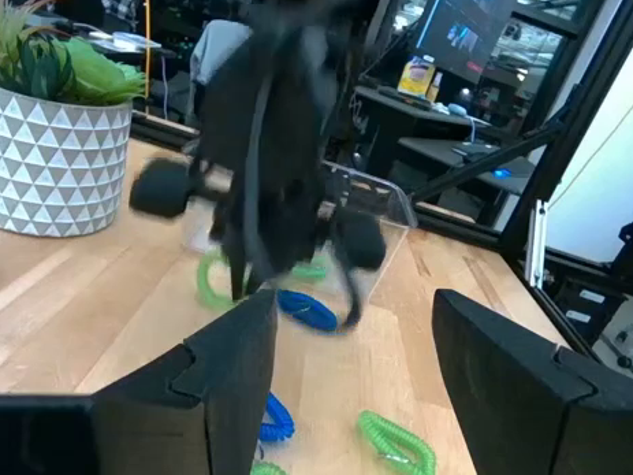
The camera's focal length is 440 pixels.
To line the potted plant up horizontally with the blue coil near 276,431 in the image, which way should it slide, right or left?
right

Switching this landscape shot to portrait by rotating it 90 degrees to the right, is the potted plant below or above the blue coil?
above

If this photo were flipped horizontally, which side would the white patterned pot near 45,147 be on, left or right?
right

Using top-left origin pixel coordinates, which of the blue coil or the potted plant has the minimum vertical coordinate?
the potted plant

